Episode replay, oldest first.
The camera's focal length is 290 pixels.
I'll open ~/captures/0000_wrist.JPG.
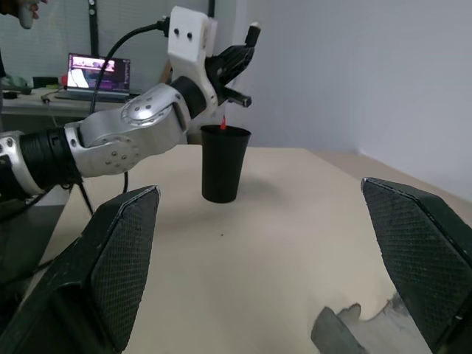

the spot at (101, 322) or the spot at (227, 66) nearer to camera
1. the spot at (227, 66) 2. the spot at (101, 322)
2
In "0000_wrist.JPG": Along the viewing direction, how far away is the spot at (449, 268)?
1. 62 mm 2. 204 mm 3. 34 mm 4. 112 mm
1
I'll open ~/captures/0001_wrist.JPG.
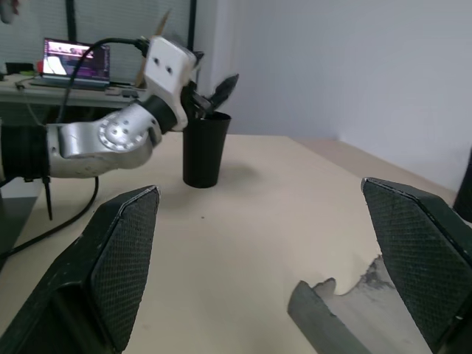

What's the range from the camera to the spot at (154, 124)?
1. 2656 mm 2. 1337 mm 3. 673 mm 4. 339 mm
4
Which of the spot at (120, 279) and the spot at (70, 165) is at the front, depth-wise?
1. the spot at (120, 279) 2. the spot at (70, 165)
1
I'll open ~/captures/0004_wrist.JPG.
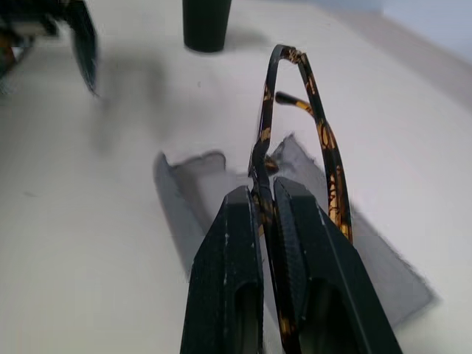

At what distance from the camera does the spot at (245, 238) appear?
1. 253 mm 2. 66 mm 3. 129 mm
2
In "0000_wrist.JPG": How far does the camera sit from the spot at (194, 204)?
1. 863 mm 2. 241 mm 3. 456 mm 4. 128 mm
3
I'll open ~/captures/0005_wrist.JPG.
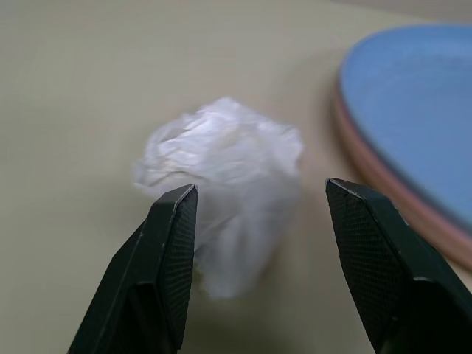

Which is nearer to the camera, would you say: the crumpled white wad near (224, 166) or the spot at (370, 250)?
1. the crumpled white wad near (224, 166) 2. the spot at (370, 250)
2
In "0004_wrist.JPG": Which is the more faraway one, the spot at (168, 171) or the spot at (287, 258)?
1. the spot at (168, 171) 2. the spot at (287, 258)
1
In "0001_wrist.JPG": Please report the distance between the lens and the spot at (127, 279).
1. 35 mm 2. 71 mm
2
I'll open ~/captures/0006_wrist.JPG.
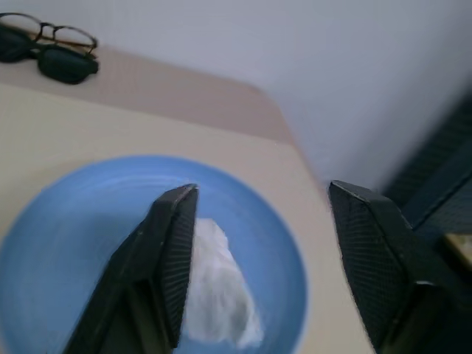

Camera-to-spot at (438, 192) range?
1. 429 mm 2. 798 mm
2
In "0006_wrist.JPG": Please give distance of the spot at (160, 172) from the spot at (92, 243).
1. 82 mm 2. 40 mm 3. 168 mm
1
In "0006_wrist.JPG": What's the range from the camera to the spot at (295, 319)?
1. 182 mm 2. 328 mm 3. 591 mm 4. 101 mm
1
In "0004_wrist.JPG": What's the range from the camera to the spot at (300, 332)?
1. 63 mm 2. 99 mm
1
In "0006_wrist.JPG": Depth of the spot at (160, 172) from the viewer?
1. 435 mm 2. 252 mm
2
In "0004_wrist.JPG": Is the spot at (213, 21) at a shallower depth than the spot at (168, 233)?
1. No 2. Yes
1
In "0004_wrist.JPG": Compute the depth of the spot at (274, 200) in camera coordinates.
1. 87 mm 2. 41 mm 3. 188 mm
1
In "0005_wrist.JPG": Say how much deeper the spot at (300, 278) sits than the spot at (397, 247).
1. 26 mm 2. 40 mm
2
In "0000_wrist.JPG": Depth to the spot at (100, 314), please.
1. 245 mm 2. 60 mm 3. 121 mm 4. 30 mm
2
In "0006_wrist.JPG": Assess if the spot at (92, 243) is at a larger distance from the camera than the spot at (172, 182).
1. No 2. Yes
1
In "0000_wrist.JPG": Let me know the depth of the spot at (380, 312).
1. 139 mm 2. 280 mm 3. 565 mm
2
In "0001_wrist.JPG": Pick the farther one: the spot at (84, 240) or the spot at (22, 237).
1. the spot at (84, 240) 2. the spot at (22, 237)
2
